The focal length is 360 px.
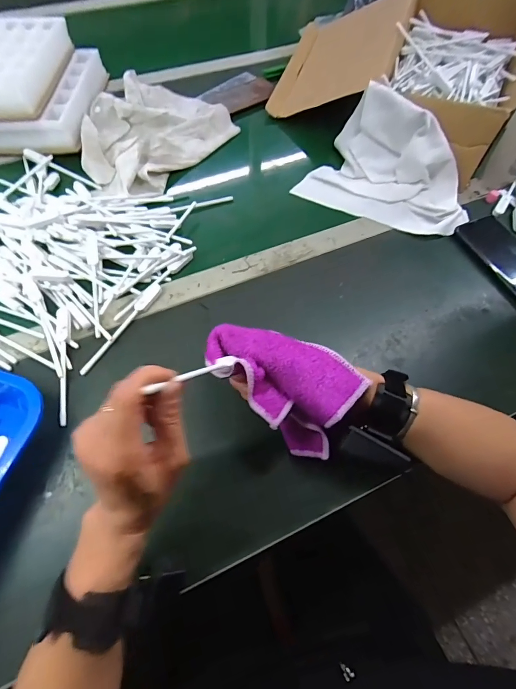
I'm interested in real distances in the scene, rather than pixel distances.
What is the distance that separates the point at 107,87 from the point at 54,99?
14.0cm

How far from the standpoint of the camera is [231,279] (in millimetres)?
495

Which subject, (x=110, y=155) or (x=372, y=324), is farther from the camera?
(x=110, y=155)

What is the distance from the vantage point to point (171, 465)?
25.8 centimetres

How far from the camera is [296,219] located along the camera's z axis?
0.554 metres

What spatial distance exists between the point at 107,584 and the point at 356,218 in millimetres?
543

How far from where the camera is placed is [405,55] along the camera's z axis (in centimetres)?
64.9

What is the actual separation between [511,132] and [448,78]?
0.168m

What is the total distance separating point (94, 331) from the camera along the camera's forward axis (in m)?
0.445

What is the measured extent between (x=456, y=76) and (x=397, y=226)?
0.303 meters

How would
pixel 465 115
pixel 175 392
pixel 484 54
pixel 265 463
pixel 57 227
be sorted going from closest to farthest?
1. pixel 175 392
2. pixel 265 463
3. pixel 57 227
4. pixel 465 115
5. pixel 484 54

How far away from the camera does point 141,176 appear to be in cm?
56.1

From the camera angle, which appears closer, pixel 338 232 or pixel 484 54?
pixel 338 232

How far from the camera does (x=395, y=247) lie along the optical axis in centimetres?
51.9

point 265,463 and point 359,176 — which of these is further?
point 359,176

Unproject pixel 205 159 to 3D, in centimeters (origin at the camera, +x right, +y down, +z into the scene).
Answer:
(-9.0, -31.7, 61.7)

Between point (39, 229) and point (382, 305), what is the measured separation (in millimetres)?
471

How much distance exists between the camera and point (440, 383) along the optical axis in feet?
1.468

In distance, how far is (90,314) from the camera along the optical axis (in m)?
0.454

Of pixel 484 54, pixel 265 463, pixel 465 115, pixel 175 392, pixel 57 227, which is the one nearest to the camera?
pixel 175 392

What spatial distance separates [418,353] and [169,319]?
12.38 inches

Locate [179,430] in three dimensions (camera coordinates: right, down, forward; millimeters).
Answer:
(-57, 62, 259)

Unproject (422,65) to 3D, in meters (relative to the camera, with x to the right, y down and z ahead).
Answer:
(0.282, -0.479, 0.618)
